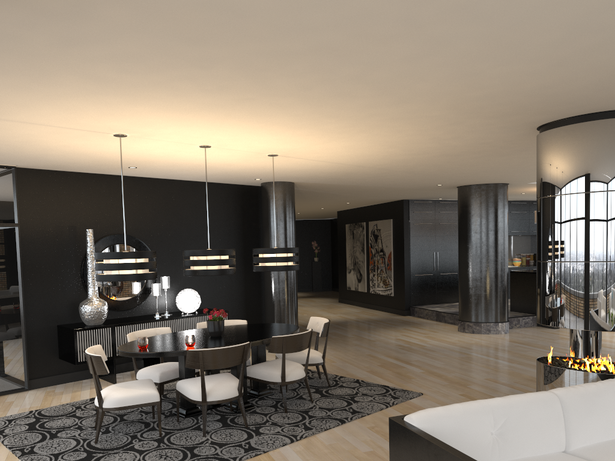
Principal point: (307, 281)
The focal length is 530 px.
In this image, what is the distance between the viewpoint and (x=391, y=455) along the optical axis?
2.84 m

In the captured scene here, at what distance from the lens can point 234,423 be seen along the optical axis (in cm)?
505

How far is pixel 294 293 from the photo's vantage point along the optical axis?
8667 millimetres

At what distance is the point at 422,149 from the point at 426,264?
22.8ft

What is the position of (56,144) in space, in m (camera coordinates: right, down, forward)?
(-2.44, -1.33, 5.15)

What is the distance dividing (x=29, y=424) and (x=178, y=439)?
1669mm

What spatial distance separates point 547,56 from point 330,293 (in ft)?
53.5

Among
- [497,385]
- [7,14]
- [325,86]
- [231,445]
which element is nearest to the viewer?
[7,14]

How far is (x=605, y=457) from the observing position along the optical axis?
9.40 ft

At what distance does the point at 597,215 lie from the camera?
4470mm

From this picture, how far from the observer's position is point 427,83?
11.5 ft

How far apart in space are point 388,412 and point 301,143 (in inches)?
113

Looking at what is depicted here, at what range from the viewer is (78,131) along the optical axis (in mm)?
4641

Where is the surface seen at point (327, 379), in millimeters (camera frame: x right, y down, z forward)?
(230, 1154, 6253)

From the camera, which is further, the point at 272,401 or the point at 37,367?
the point at 37,367

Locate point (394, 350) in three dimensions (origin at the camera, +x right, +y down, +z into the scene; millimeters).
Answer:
(1395, 1102, 8463)

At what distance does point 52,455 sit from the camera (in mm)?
4350

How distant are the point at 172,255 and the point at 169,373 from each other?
2800 mm

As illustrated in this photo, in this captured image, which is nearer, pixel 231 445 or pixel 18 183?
pixel 231 445

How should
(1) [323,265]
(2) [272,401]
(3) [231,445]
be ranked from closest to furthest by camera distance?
(3) [231,445] → (2) [272,401] → (1) [323,265]

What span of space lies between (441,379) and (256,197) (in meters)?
4.35

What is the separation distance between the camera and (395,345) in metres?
8.87

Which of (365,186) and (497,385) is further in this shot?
(365,186)
